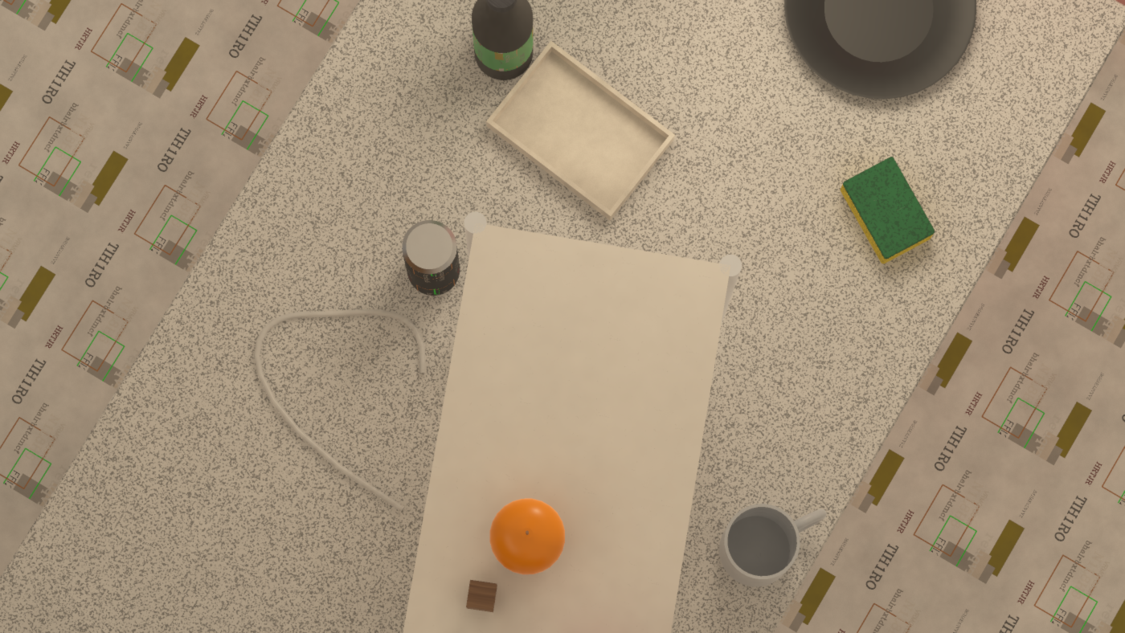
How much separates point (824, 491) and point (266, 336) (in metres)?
0.578

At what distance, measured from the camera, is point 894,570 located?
3936 mm

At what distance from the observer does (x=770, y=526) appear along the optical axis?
125.76 inches

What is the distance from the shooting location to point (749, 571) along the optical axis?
318.7 centimetres

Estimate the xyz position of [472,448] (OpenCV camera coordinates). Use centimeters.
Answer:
(-7.5, 11.0, 268.3)

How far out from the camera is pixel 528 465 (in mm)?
2681

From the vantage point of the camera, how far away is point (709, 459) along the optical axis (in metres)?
3.208

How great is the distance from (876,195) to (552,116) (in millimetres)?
336

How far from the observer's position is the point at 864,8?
129.12 inches

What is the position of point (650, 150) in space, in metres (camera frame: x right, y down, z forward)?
(0.089, -0.168, 3.255)

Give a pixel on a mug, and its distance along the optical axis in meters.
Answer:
(762, 543), 3.191 meters

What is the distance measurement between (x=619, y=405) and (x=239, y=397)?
2.109 feet

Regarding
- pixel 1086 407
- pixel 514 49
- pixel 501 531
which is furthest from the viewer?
pixel 1086 407

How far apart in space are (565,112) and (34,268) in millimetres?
991

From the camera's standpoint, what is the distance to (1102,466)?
395.8cm

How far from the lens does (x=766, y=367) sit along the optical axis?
3224mm

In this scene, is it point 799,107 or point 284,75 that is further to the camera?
point 284,75

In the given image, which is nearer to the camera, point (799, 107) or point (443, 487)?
point (443, 487)
